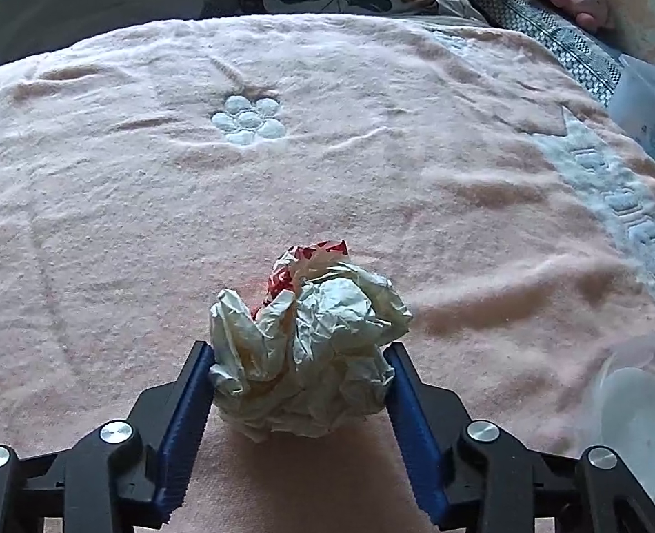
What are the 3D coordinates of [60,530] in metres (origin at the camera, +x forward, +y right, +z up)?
(0.098, -0.084, -0.088)

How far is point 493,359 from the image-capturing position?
0.520ft

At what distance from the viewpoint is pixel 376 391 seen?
0.354ft

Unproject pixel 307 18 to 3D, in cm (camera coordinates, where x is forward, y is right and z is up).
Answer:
(29.8, -1.3, 19.8)

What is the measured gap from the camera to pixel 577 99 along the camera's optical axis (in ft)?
1.008

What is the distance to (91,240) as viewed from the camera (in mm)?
159

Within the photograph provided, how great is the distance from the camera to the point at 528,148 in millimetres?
246

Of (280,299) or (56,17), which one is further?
(56,17)

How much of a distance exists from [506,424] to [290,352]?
0.305 ft

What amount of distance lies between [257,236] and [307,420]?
0.085 meters

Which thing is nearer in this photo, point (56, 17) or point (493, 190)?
point (493, 190)

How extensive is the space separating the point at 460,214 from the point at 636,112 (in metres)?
0.701

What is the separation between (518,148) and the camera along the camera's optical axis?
243 mm

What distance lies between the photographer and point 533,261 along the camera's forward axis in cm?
19.0

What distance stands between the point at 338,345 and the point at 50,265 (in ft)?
0.411

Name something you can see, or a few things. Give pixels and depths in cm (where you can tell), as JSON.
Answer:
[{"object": "crumpled white paper wad", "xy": [311, 349], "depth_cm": 10.5}, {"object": "dish", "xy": [649, 425]}, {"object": "pink blanket", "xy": [159, 204], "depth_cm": 17.5}]

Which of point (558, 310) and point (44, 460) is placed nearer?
point (44, 460)

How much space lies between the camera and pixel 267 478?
0.401 feet
